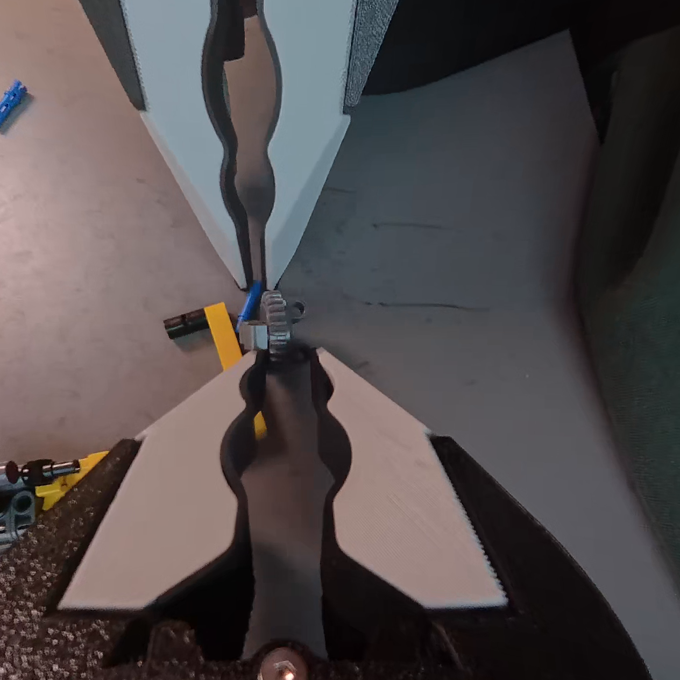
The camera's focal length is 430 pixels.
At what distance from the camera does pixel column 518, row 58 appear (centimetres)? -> about 24.0 centimetres
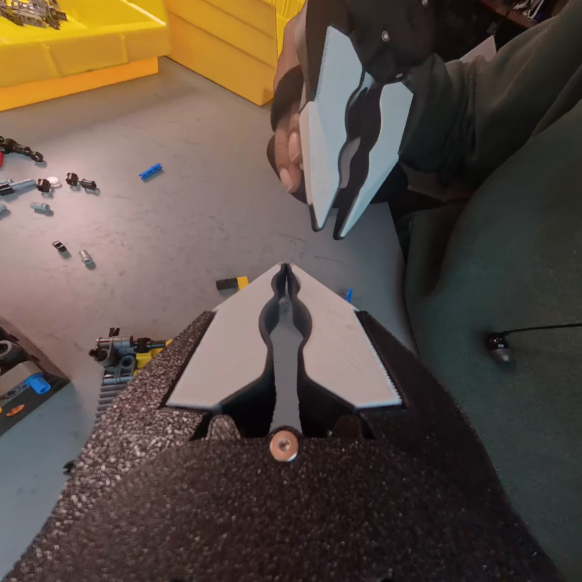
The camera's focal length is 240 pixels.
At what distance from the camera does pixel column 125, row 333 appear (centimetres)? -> about 15.9 centimetres
